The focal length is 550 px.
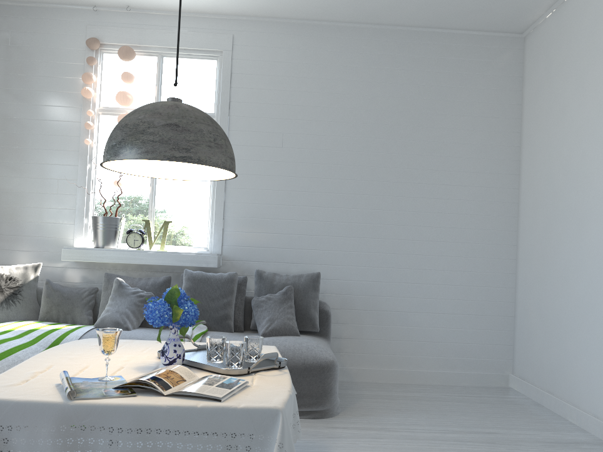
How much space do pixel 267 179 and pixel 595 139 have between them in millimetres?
2994

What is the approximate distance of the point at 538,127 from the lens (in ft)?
17.7

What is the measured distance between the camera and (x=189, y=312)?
2.43 m

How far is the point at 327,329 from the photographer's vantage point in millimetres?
5212

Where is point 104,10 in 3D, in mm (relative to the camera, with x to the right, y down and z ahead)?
(-2007, -2200, 5738)

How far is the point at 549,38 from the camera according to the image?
17.3ft

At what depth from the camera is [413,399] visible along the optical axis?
492cm

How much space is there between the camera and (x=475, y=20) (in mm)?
5592

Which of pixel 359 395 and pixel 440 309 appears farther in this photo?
pixel 440 309

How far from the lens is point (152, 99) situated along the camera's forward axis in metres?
5.78

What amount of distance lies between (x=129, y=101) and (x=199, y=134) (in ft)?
11.7

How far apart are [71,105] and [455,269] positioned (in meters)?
4.27

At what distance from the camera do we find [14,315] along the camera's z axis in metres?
4.89

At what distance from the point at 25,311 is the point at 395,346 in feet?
11.6

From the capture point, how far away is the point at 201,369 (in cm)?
244

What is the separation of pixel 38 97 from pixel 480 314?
16.5ft

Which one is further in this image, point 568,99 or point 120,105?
point 120,105

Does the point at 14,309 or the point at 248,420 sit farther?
the point at 14,309

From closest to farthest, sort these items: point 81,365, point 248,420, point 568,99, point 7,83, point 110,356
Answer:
point 248,420
point 81,365
point 110,356
point 568,99
point 7,83

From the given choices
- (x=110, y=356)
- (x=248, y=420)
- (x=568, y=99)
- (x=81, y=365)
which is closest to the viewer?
(x=248, y=420)

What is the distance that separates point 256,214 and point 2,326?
2.48 meters

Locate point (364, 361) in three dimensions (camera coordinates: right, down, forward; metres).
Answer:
(0.65, 1.39, 5.63)

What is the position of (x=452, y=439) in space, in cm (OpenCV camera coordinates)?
(106, 150, 386)
